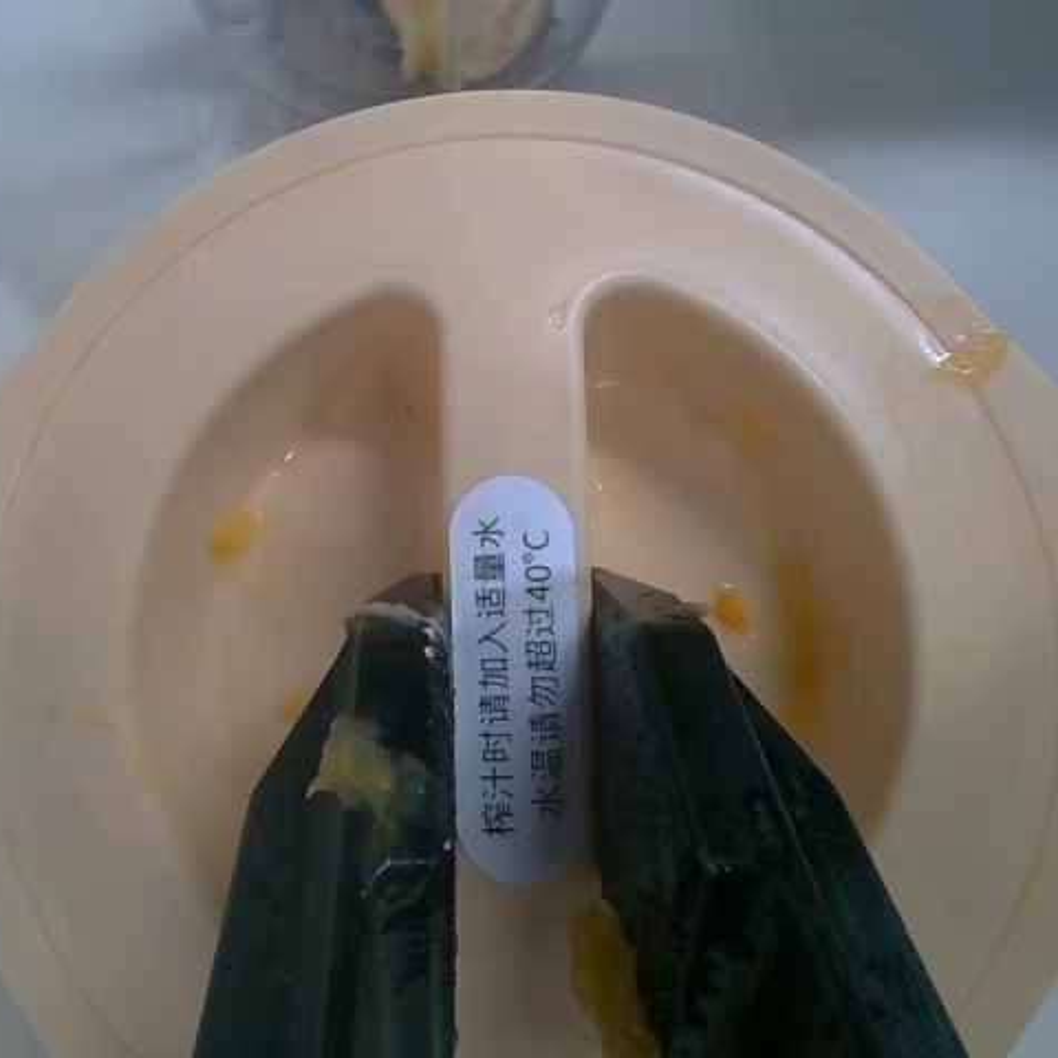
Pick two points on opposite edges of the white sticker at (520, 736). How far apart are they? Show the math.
True size ≈ 4.3 cm
Opposite edges: (511, 476), (526, 884)
Apparent size = sqrt((526 - 511)^2 + (884 - 476)^2) = 408 px
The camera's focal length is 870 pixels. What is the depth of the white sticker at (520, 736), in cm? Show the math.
Distance = focal length * true size / apparent size = 870 * 4.3 / 408 = 9.2 cm
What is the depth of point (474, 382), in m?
0.104
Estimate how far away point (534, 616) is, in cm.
9.2
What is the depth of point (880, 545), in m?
0.104
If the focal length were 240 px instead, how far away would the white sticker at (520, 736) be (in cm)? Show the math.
Distance = focal length * true size / apparent size = 240 * 4.3 / 408 = 2.5 cm
